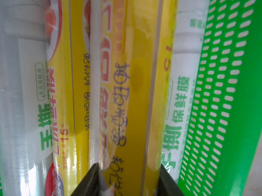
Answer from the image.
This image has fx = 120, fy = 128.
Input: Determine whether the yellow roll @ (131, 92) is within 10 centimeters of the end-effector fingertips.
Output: Yes
